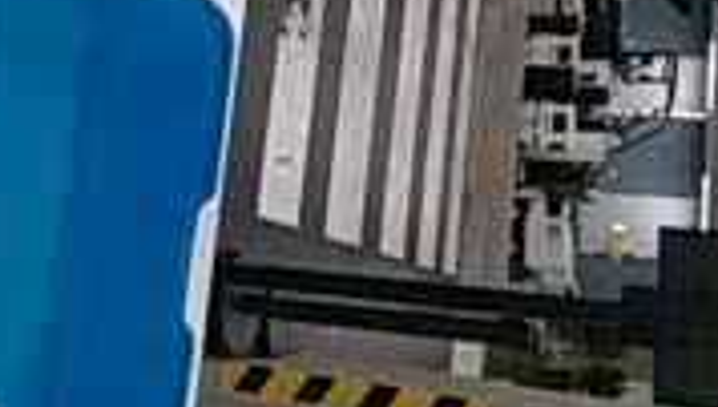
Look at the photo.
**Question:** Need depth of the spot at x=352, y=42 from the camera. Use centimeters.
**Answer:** around 372.6 cm

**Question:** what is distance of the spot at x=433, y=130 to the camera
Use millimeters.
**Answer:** around 5554 mm

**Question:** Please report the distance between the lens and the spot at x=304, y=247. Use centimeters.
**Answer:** around 334.5 cm

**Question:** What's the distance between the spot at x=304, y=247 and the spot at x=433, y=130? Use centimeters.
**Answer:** around 239.2 cm

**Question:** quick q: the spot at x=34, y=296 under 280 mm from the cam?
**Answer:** no

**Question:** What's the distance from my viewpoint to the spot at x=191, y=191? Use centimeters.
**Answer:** around 55.0 cm

